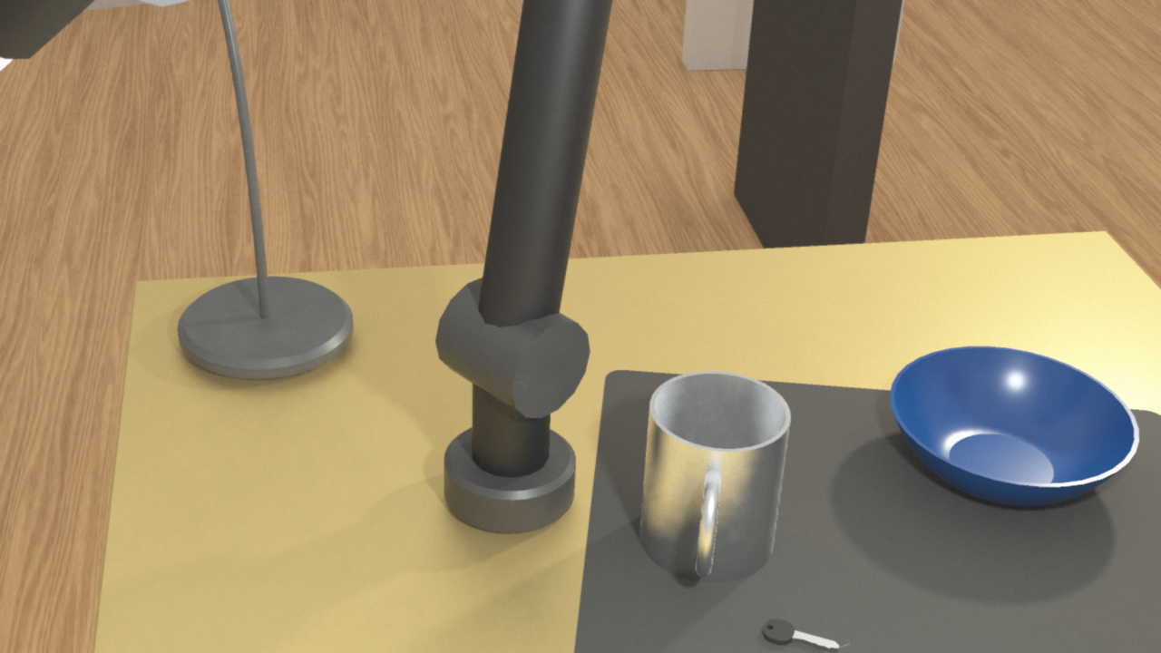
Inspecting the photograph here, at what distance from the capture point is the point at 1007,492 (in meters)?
1.041

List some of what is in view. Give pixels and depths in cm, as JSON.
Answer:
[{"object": "key", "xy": [788, 634], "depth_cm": 96.6}, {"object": "bowl", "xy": [1012, 423], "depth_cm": 116.1}]

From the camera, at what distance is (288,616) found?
968 millimetres

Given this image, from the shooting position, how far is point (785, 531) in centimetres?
105.7

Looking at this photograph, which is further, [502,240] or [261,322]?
[261,322]

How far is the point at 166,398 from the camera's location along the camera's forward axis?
1.158 meters

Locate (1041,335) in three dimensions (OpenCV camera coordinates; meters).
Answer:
(0.373, 0.007, 1.284)

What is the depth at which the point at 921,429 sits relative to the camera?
113.6 centimetres

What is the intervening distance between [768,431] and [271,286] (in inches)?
17.66

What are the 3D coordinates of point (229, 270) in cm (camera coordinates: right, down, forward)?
(-60.1, -9.5, 271.6)

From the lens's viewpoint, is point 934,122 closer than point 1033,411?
No

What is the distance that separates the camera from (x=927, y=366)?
1.156 m

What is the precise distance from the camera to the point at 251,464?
3.592ft

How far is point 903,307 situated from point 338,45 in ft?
8.181

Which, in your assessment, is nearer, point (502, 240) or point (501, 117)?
point (502, 240)

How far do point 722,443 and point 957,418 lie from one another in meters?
0.209

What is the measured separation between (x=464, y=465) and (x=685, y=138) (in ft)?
7.443

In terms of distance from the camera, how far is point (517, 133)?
3.066ft
